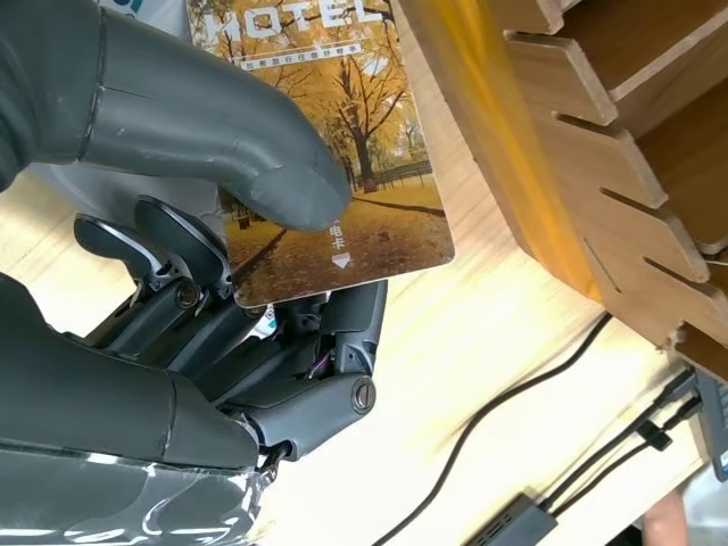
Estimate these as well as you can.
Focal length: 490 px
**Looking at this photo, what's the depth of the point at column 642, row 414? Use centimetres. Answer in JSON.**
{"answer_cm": 45.1}

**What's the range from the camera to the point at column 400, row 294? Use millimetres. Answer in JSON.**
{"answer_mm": 318}

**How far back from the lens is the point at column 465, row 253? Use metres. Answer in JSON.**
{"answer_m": 0.323}

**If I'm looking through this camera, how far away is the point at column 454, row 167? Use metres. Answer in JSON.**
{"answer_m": 0.295}

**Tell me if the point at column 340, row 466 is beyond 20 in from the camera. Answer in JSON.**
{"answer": false}

